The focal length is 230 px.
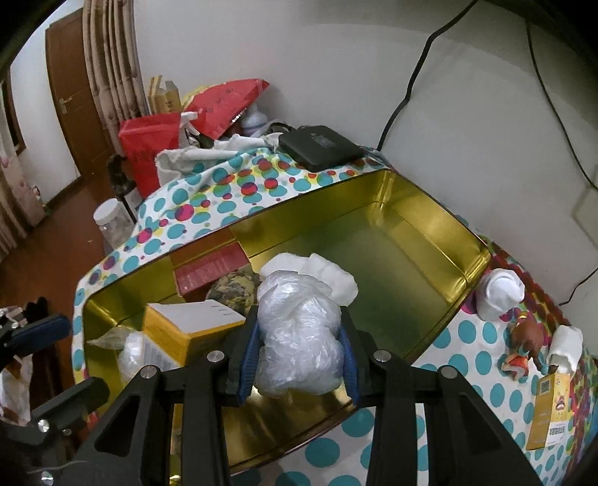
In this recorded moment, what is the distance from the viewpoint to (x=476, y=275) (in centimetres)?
17.4

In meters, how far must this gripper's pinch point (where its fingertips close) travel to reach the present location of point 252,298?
0.031

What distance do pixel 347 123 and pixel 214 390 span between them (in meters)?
0.407

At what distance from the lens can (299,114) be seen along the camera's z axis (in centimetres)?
41.0

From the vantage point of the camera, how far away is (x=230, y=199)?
27.7 cm

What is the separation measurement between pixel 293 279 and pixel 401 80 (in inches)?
12.33

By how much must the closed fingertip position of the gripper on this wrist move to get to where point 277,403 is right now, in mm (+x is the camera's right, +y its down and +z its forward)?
(-16, 69, 8)

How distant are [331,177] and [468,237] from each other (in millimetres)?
195

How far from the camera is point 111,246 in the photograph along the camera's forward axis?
0.399m

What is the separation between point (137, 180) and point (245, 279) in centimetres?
38.9

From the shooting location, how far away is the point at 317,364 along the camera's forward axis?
0.083 meters

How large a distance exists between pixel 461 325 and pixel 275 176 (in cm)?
28.3

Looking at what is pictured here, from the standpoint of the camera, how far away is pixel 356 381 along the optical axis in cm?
6.9

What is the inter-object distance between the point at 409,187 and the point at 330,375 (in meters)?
0.214

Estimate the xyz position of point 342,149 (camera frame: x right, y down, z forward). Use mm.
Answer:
(68, -162, 325)

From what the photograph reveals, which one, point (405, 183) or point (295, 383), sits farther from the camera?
point (405, 183)

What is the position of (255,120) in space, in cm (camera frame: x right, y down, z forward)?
(-9.2, -28.4, 42.4)

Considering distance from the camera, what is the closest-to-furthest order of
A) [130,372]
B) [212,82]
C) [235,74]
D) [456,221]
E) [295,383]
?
[295,383], [130,372], [456,221], [235,74], [212,82]

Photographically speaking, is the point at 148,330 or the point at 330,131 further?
the point at 330,131

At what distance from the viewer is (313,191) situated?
0.657 feet

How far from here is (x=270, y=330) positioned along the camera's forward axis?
97mm

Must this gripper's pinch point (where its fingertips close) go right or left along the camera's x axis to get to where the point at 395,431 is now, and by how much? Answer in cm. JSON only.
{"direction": "right", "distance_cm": 2.4}

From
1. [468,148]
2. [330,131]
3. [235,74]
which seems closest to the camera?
[468,148]

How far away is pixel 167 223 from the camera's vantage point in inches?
9.85

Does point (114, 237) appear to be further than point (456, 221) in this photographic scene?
Yes

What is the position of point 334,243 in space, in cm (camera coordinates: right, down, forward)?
(3.6, -1.1, 22.7)

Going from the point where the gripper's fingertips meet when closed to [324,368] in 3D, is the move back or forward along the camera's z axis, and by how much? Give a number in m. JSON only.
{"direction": "back", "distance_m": 0.047}
